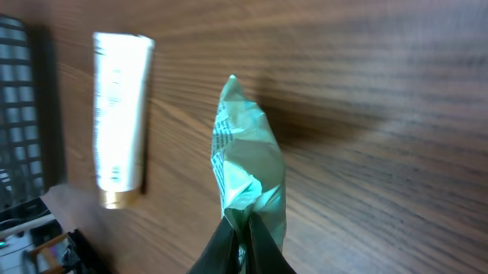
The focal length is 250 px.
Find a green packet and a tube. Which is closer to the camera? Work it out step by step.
Green packet: pixel (248, 163), depth ≈ 9.6 cm
Tube: pixel (123, 49), depth ≈ 28.4 cm
Depths: 9.6 < 28.4
Answer: green packet
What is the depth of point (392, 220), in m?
0.157
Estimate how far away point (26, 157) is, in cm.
46.3
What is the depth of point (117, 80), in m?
0.285
